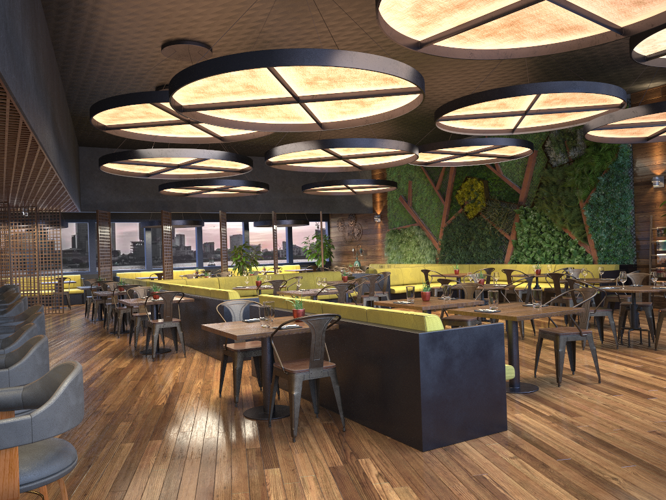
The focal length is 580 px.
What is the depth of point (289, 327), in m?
4.686
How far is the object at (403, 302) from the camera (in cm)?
653.2
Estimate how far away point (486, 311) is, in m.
5.404
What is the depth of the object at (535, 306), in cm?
571.7
